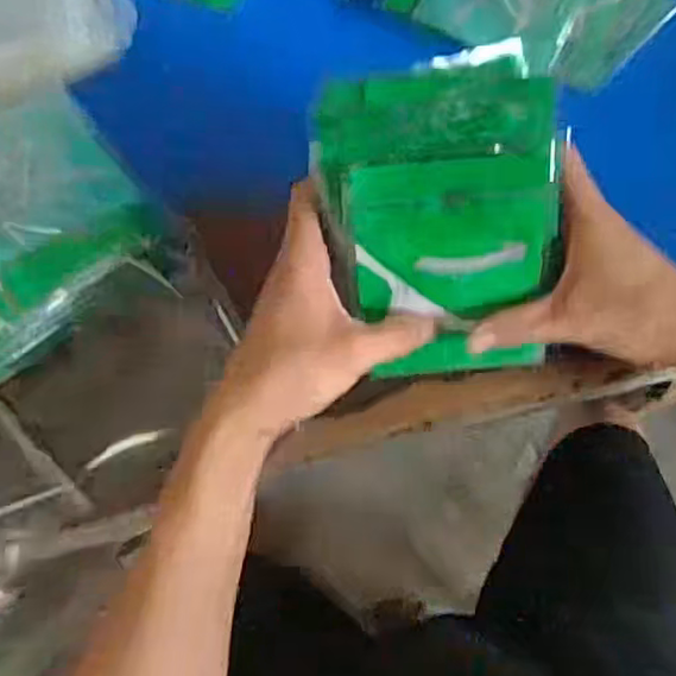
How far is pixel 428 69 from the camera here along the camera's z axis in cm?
37.3

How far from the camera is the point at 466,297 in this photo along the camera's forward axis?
1.352 ft

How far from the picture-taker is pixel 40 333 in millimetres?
446

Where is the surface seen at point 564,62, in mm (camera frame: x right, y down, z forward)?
(166, -200, 526)

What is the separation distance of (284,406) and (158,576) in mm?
98

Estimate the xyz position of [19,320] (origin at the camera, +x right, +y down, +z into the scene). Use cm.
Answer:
(-17.4, -1.1, 43.9)

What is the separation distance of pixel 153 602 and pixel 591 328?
257 millimetres

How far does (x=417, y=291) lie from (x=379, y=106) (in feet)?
0.328

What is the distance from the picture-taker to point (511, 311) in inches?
15.89

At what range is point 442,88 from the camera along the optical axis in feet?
1.224

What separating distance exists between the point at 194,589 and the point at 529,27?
0.435m

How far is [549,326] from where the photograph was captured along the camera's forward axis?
1.295 ft

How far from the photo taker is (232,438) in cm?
37.8

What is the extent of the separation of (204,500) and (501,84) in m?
0.253

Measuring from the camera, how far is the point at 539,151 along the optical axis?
37.5cm

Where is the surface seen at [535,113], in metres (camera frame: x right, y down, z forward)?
(0.102, -0.115, 0.372)

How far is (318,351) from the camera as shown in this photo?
1.261 feet
